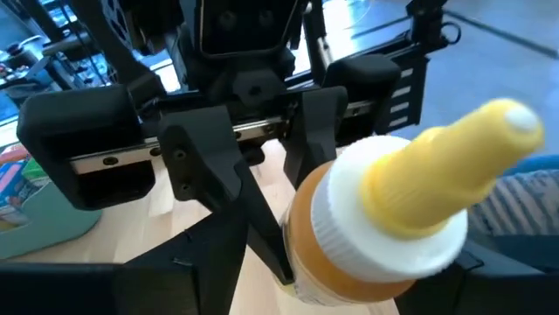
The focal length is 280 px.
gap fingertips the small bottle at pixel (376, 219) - 5.7 centimetres
